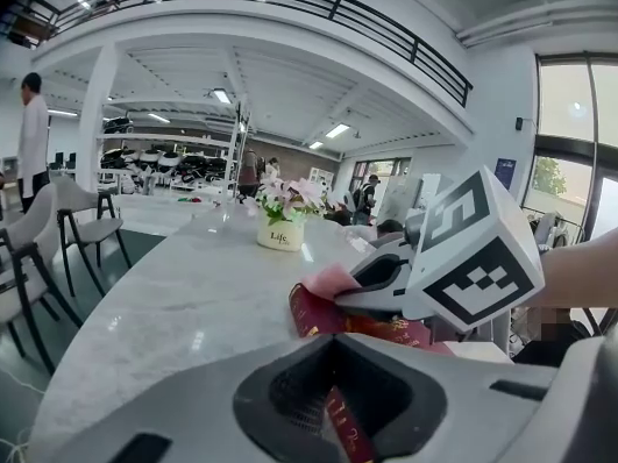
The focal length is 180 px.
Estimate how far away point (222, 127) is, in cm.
415.7
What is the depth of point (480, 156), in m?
2.12
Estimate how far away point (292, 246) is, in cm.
45.3
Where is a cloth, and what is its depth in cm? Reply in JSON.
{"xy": [331, 280], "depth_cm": 19.7}
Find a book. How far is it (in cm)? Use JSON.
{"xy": [345, 325], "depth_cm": 18.9}
